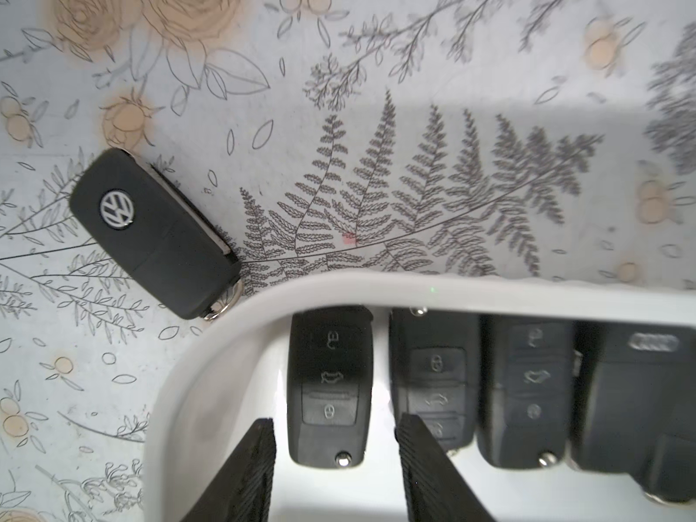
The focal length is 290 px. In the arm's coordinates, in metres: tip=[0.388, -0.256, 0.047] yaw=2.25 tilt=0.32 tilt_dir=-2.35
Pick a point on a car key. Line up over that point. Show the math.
Car key: pixel (329, 389)
Spot straight below the gripper: (334, 397)
Gap right in the picture ≈ -0.001 m
Gap up in the picture ≈ 0.003 m
Picture right, in the arm's axes = (cos(yaw), sin(yaw)) = (cos(2.25), sin(2.25)) = (-0.628, 0.778)
Picture up, in the arm's axes = (-sin(yaw), cos(yaw)) = (-0.778, -0.628)
Move = gap right × picture right + gap up × picture up = -0.001 × (-0.628, 0.778) + 0.003 × (-0.778, -0.628) = (-0.002, -0.003) m
New position = tip + move = (0.388, -0.256) + (-0.002, -0.003) = (0.386, -0.259) m
Distance to move = √((-0.002)² + (-0.003)²) = 0.004 m
Lined up to begin with (within 0.02 m)? 0.004 < 0.02, so yes
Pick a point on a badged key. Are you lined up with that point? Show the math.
Badged key: pixel (155, 233)
Spot straight below the gripper: (334, 397)
Gap right in the picture ≈ -0.065 m
Gap up in the picture ≈ 0.058 m
Picture right, in the arm's axes = (cos(yaw), sin(yaw)) = (cos(2.25), sin(2.25)) = (-0.628, 0.778)
Picture up, in the arm's axes = (-sin(yaw), cos(yaw)) = (-0.778, -0.628)
Move = gap right × picture right + gap up × picture up = -0.065 × (-0.628, 0.778) + 0.058 × (-0.778, -0.628) = (-0.004, -0.087) m
New position = tip + move = (0.388, -0.256) + (-0.004, -0.087) = (0.384, -0.343) m
Distance to move = √((-0.004)² + (-0.087)²) = 0.087 m
Lined up (within 0.02 m)? 0.087 ≥ 0.02, so no
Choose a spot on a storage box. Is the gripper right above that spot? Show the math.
Storage box: pixel (200, 361)
Spot straight below the gripper: (334, 397)
Gap right in the picture ≈ -0.027 m
Gap up in the picture ≈ 0.036 m
Picture right, in the arm's axes = (cos(yaw), sin(yaw)) = (cos(2.25), sin(2.25)) = (-0.628, 0.778)
Picture up, in the arm's axes = (-sin(yaw), cos(yaw)) = (-0.778, -0.628)
Move = gap right × picture right + gap up × picture up = -0.027 × (-0.628, 0.778) + 0.036 × (-0.778, -0.628) = (-0.011, -0.044) m
New position = tip + move = (0.388, -0.256) + (-0.011, -0.044) = (0.377, -0.300) m
Distance to move = √((-0.011)² + (-0.044)²) = 0.045 m
Lined up (within 0.02 m)? 0.045 ≥ 0.02, so no
